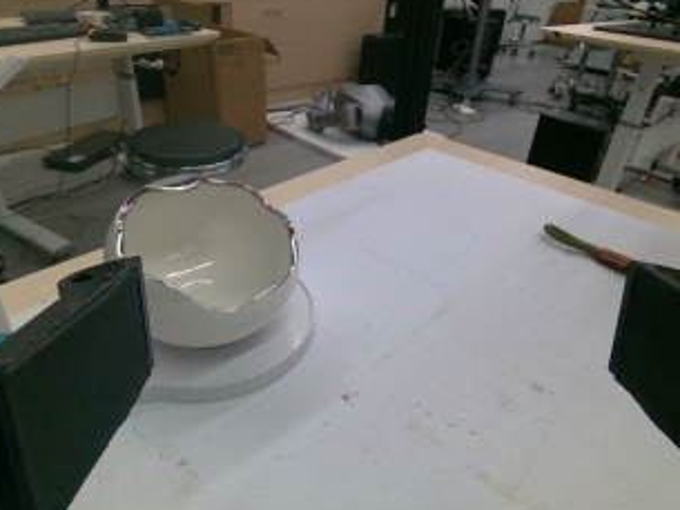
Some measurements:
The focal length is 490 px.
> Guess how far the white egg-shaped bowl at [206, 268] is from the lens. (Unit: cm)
about 38.9 centimeters
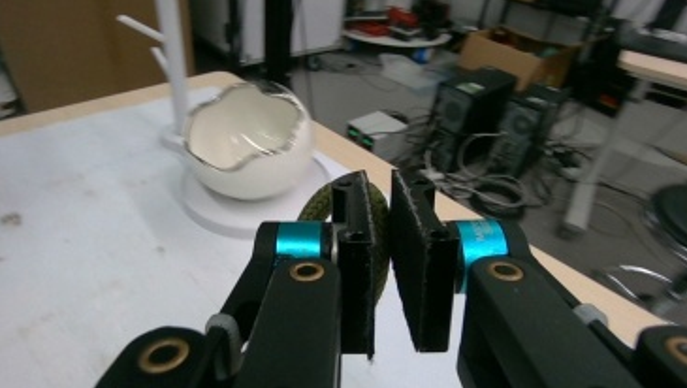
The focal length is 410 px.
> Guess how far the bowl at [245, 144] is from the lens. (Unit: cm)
about 46.6 centimeters
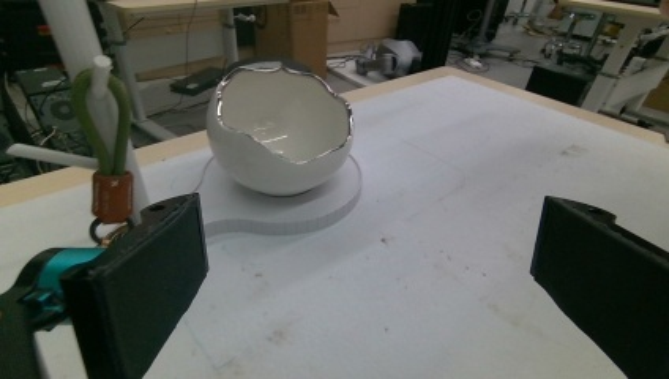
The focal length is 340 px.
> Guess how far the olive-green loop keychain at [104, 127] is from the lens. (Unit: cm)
about 21.4 centimeters
